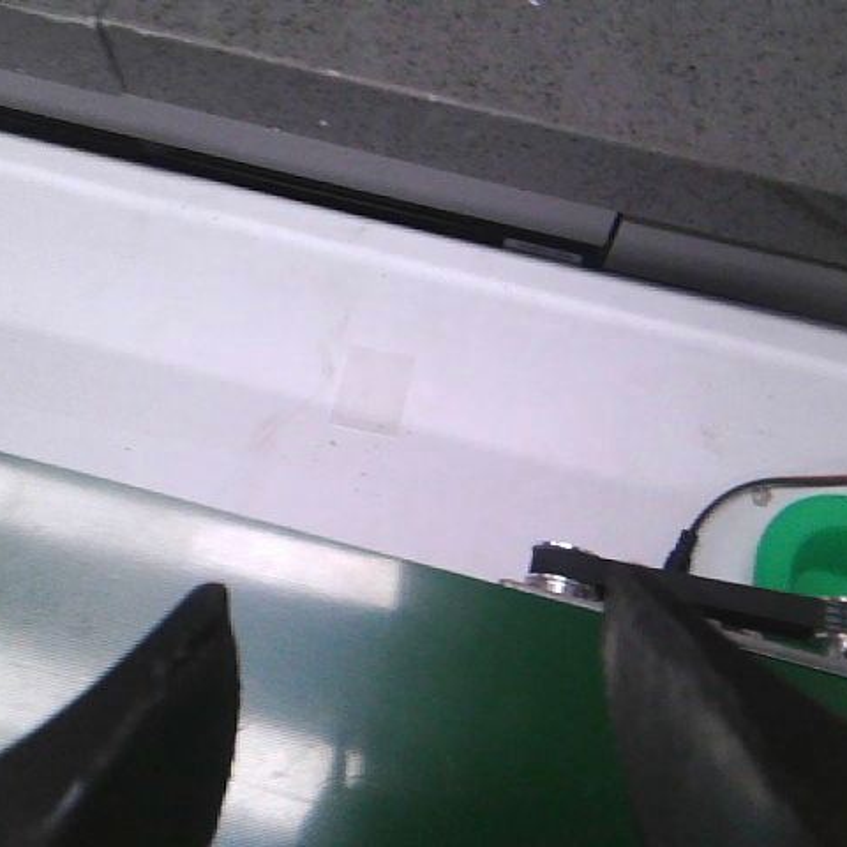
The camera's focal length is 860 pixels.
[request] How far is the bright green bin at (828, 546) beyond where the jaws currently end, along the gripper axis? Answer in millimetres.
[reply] 197 mm.
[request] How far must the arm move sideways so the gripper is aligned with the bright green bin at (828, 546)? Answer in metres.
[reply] 0.159 m right.
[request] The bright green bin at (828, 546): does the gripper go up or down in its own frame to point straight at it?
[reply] Down.
